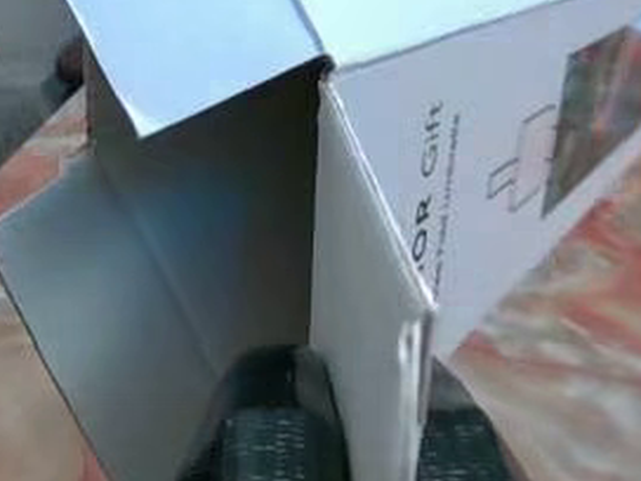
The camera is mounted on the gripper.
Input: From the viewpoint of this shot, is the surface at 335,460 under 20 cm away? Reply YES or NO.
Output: YES
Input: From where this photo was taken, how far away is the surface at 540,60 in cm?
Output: 15.6
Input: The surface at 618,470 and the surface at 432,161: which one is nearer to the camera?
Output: surface at 432,161
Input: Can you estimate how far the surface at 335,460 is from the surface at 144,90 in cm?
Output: 4.0
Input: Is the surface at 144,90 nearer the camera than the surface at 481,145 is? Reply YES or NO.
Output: YES
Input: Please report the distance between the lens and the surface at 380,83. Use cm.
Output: 10.6
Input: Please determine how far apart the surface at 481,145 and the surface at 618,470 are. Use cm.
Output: 22.1
